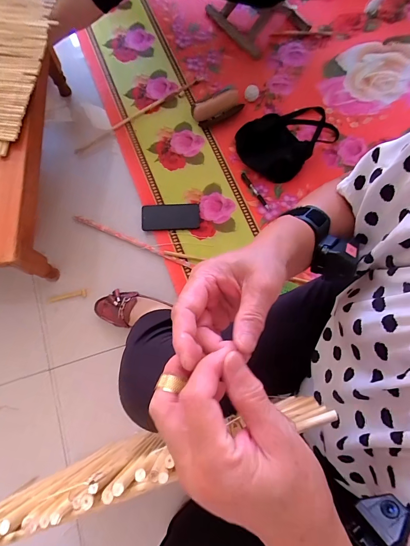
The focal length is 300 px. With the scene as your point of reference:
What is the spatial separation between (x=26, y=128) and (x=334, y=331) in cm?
74.2

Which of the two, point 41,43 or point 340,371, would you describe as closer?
point 340,371

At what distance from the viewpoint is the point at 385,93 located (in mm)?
955

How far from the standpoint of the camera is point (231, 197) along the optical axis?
2.790 ft

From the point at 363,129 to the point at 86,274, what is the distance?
0.915 m

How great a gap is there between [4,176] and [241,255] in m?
0.635

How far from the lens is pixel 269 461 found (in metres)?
0.163

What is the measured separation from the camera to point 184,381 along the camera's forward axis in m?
0.198

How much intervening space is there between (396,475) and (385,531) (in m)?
0.066

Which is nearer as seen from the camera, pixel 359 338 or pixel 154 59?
pixel 359 338

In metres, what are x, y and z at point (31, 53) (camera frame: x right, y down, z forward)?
(-0.388, -0.489, 0.667)

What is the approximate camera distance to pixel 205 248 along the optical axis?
82.1 cm

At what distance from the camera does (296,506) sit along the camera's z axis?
6.08 inches

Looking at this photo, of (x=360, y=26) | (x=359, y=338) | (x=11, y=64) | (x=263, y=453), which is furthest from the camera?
(x=360, y=26)

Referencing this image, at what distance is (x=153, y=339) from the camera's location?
1.319ft

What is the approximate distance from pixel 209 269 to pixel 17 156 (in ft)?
2.107

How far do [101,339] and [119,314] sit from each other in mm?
124

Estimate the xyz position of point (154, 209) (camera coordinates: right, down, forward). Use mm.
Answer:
(-140, -175, 825)

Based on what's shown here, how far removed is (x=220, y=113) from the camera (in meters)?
0.884

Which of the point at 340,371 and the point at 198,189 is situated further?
the point at 198,189

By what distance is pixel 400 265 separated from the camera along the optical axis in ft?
0.930

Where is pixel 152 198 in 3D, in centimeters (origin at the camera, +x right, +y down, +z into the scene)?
(-15.2, -21.5, 86.0)

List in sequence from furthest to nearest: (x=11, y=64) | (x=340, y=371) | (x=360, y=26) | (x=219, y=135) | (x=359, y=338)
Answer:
1. (x=360, y=26)
2. (x=219, y=135)
3. (x=11, y=64)
4. (x=340, y=371)
5. (x=359, y=338)
